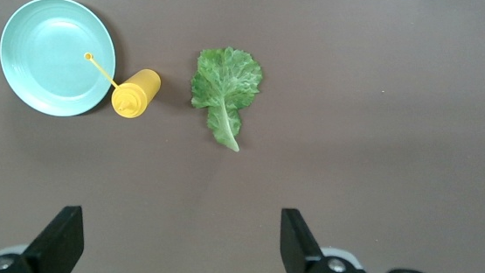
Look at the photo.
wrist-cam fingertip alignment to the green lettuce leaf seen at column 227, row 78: 48mm to the right / 38mm up
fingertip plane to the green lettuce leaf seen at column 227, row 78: 402mm
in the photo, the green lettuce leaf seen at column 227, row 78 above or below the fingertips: above
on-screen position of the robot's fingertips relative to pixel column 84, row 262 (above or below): above
